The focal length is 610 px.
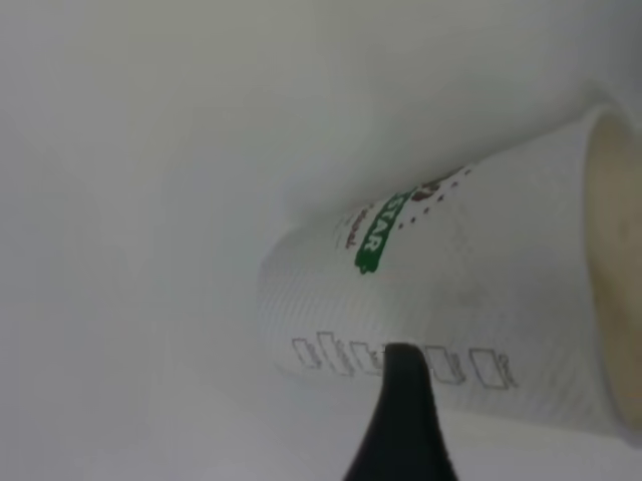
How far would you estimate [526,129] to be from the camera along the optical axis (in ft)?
0.74

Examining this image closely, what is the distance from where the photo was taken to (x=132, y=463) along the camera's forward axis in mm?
383

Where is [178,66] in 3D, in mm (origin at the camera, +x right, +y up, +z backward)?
(-71, 86, -293)

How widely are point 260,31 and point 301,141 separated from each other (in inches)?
1.97

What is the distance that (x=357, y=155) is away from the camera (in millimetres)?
260

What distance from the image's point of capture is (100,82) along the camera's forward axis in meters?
0.32

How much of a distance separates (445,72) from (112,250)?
21.1 centimetres

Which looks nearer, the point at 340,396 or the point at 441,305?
the point at 441,305

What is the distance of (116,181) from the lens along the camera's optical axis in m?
0.33

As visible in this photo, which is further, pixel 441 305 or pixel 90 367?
pixel 90 367

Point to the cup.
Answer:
[470, 291]

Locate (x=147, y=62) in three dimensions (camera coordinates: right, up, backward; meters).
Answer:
(-0.087, 0.090, -0.301)

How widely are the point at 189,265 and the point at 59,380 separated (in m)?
0.15

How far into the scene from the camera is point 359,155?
259 millimetres

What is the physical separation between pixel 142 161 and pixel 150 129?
0.060 ft

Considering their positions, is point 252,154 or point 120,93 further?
point 120,93

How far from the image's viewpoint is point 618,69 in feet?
0.68

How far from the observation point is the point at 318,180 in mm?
272
